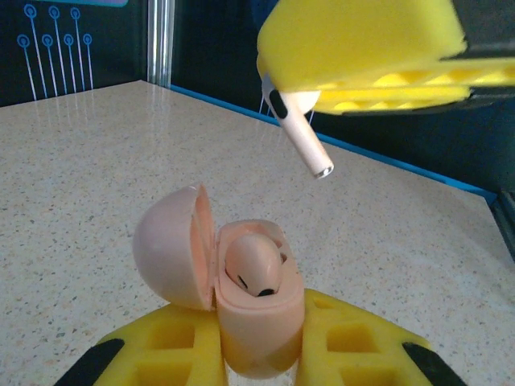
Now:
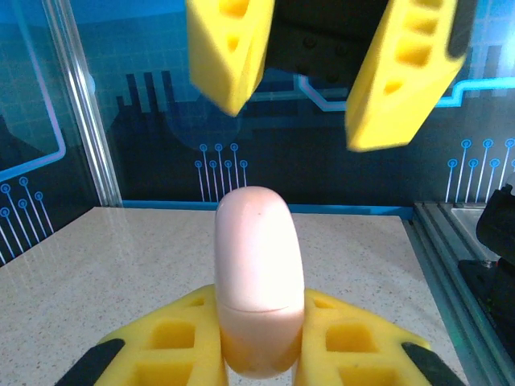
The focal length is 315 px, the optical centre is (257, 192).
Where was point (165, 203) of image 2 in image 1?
[217, 101]
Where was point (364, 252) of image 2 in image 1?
[443, 220]
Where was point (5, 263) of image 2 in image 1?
[35, 99]
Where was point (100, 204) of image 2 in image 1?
[147, 80]
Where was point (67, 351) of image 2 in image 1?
[86, 205]
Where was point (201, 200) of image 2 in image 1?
[257, 111]
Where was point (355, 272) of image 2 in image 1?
[431, 236]
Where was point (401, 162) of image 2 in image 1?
[512, 137]
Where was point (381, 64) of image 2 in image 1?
moved
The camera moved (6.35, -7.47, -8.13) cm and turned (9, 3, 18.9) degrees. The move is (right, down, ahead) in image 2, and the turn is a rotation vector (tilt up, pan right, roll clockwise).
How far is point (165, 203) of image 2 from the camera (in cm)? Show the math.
Same point in image 1: (217, 101)
Lens distortion: small
With the camera's turn undone = (217, 101) rotated by (-9, -3, -18.9) degrees = (183, 171)
Shift in y = 171 - 203 = -32 px
Pixels from centre = 171 - 192 = -21 px
Depth = (focal length * move down - pixels from centre * move ahead) / shift = (315 * (-7.47) - (-21) * (-8.13)) / (-32) = (-2353.05 - 170.73) / (-32) = -2523.78 / (-32) = 78.9 cm
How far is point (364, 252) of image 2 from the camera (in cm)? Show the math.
Same point in image 1: (443, 220)
Lens distortion: small
With the camera's turn undone = (443, 220) rotated by (-9, -3, -18.9) degrees = (431, 210)
Shift in x = 431 - 364 = 67 px
Pixels from centre = 431 - 257 = 174 px
Depth = (focal length * move right - pixels from centre * move ahead) / shift = (315 * 6.35 - 174 * (-8.13)) / 67 = (2000.25 - (-1414.62)) / 67 = 3414.87 / 67 = 51.0 cm
